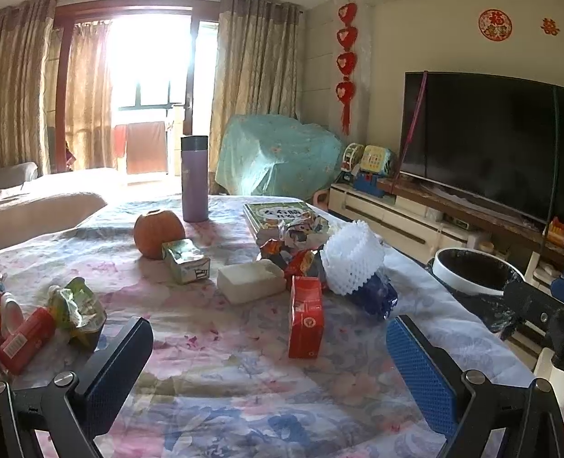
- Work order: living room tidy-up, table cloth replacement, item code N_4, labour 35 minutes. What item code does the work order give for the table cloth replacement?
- N_4
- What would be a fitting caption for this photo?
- Assorted items rest on a floral-covered table in a bright living room.
- how far is the TV at column 491, row 144 from the spot at column 82, row 244 in real life
Measure in millimeters.
- About 1770 millimetres
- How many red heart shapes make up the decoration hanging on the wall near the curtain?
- The hanging decoration has four red shapes.
- distance from camera to the red carton at column 305, row 322? Measure in millimeters.
- About 270 millimetres
- If I'm looking through this camera, how far away is the floral tablecloth at column 230, row 381? Measure in millimeters.
- About 241 millimetres
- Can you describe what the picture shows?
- A gripper's two jaws reach over a cloth-covered surface holding cartons, a round orange item, a tall bottle and crumpled packages, with curtains and a television behind.
